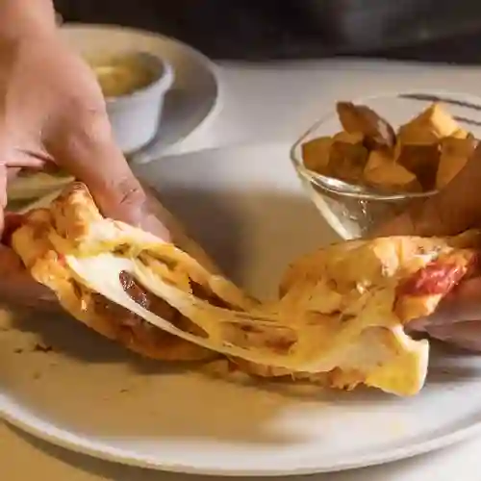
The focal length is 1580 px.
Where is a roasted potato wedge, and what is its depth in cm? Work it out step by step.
Location: (429, 127)
Opposite edges: (397, 136), (454, 119)
Size in pixels = sqrt((454 - 397)^2 + (136 - 119)^2) = 59 px
True size: about 3.2 cm
Distance = focal length * true size / size in pixels = 1580 * 3.2 / 59 = 85.7 cm
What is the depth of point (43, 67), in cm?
83.0
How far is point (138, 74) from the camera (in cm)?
101.2
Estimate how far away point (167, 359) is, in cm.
76.4
